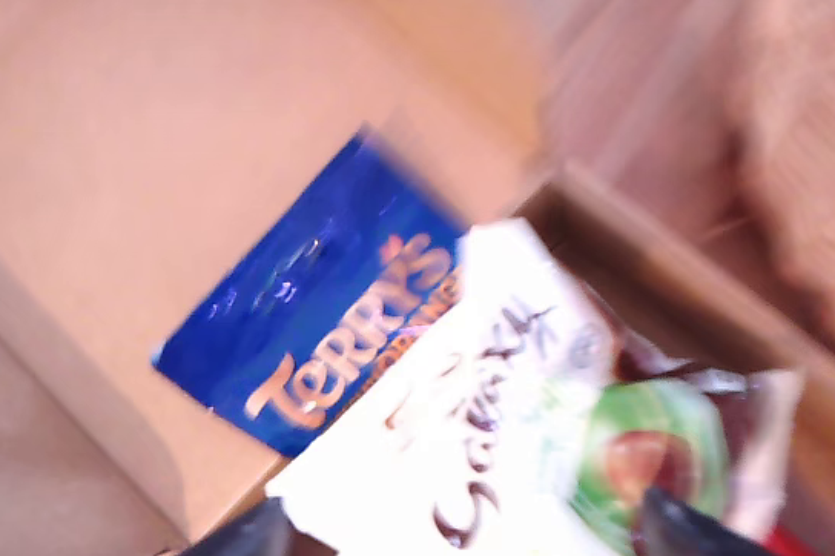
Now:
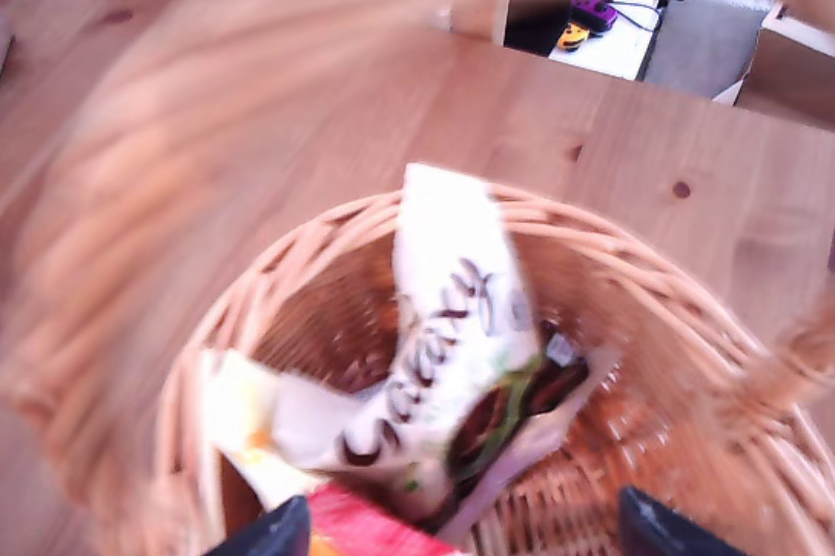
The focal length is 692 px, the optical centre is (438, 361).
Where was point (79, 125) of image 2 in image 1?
out of view
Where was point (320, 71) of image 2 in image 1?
out of view
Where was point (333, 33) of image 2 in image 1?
out of view
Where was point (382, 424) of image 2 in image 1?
moved
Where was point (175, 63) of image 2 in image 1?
out of view
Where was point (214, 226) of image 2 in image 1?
out of view
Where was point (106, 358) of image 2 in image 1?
out of view
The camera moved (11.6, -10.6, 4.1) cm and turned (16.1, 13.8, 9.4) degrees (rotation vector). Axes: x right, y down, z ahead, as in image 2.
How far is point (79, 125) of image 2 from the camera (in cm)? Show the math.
Same point in image 1: out of view, so can't triangulate
Estimated depth ≈ 40.4 cm
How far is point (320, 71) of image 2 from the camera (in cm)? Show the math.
Same point in image 1: out of view, so can't triangulate
Estimated depth ≈ 42.2 cm
